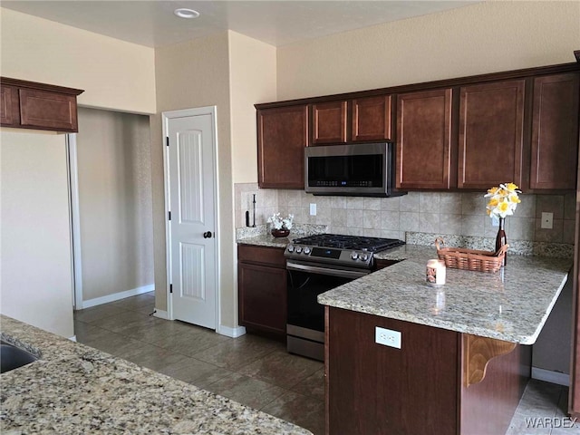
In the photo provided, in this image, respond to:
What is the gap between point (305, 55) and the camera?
14.1 ft

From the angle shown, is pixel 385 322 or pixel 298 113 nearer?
pixel 385 322

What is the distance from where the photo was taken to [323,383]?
10.5 ft

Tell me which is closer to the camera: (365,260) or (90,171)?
(365,260)

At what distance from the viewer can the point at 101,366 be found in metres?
1.30

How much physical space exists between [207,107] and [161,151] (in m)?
0.77

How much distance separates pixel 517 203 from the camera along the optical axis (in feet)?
9.58

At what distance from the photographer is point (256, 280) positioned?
400cm

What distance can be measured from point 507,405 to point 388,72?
2675 mm

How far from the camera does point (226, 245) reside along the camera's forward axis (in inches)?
163

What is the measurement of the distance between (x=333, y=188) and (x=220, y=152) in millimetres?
1114

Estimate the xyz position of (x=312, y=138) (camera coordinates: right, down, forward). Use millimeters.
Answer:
(195, -696, 3895)

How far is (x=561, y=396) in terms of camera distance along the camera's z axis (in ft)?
9.81

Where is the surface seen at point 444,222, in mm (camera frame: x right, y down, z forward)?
(1234, 40, 3547)

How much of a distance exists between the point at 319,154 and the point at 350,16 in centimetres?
114

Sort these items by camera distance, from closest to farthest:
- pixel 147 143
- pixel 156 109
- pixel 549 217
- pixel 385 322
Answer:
pixel 385 322 → pixel 549 217 → pixel 156 109 → pixel 147 143

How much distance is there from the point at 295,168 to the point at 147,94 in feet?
5.70

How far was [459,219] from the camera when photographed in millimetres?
3477

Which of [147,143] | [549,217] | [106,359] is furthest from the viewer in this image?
[147,143]

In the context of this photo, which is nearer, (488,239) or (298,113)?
(488,239)

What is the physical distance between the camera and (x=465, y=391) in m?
1.84

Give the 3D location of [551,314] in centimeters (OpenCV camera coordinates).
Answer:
(187, 70, 318)

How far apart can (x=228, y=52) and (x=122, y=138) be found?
2.08 m
